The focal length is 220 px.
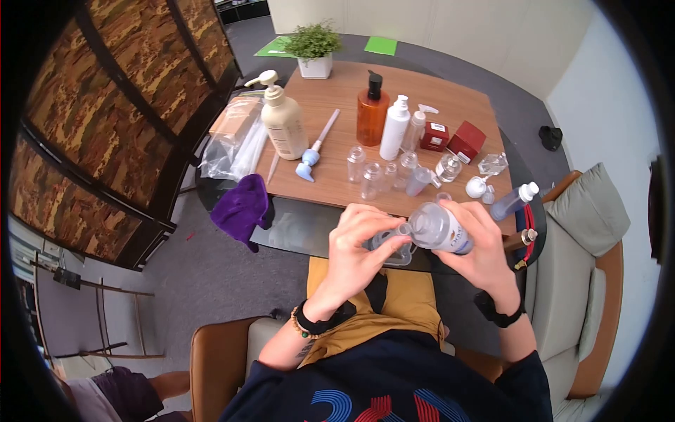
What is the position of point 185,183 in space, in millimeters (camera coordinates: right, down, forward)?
(-1021, -183, 1186)

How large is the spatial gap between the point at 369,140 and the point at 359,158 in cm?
13.0

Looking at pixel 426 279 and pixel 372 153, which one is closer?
pixel 372 153

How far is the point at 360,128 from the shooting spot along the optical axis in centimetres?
48.4

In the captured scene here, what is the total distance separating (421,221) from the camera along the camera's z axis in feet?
0.872

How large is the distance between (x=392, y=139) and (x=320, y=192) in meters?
0.198

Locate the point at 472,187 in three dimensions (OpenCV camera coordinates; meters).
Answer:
(0.337, -0.056, 0.457)

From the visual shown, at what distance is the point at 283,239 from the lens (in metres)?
0.817

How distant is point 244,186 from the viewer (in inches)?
18.69

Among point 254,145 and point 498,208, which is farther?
point 254,145

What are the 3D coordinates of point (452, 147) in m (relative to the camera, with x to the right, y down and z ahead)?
(0.311, -0.169, 0.502)

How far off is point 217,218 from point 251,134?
0.240 meters

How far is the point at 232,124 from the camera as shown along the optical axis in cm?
52.1

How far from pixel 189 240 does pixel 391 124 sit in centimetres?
128.6

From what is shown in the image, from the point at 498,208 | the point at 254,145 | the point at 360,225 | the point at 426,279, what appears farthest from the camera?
the point at 426,279

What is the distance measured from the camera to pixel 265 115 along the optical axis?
0.364m

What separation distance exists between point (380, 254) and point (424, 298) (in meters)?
0.416

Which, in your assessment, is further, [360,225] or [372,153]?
[372,153]

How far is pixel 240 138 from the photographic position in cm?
52.0

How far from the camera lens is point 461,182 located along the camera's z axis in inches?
19.18

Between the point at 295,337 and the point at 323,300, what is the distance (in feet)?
0.339

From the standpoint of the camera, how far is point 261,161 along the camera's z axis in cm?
51.1

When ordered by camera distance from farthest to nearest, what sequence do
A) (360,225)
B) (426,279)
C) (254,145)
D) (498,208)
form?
(426,279) → (254,145) → (498,208) → (360,225)
